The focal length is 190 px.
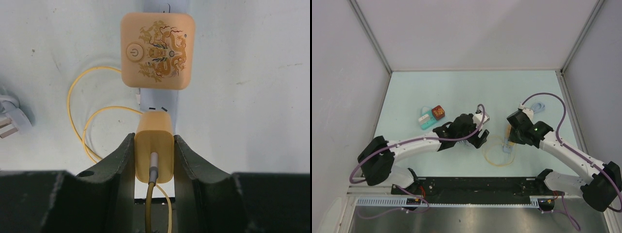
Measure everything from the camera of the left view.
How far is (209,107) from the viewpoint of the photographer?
242mm

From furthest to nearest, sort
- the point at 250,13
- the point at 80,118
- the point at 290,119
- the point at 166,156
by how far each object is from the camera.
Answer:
1. the point at 80,118
2. the point at 290,119
3. the point at 250,13
4. the point at 166,156

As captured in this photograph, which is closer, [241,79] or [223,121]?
[241,79]

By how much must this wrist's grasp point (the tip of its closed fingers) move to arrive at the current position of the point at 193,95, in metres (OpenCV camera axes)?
(0.047, -0.045, 0.089)

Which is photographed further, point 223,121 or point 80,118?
point 80,118

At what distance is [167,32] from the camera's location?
5.48 inches

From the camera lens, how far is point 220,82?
0.23m

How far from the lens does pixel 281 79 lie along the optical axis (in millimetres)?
219

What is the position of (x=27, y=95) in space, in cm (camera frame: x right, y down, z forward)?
(-18.7, -3.3, 26.9)

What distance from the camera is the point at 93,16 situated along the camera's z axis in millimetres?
222

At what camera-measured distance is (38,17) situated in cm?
23.0

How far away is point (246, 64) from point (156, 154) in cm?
16.3

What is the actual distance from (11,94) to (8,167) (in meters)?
0.14

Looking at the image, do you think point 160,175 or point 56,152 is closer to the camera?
point 160,175

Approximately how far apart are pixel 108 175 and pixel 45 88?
24.0cm

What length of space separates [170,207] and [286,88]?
231 mm

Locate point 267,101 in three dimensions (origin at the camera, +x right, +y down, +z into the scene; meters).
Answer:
(0.136, -0.019, 0.230)

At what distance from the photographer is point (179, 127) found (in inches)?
10.08

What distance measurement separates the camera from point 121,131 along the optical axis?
0.27 meters

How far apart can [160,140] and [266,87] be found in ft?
0.56

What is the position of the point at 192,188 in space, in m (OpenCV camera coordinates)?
(0.013, 0.026, 0.070)

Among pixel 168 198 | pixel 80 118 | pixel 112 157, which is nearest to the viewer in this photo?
pixel 112 157

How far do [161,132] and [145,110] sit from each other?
102 mm

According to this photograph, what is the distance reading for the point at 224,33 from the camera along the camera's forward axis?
21.1 centimetres

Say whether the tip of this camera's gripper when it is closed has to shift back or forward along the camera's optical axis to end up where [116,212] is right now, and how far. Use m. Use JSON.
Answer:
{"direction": "back", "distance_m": 0.072}

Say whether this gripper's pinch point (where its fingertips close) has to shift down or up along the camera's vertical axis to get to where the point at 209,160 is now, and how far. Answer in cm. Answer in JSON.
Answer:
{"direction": "down", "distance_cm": 4.4}

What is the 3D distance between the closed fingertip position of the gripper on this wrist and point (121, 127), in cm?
12.7
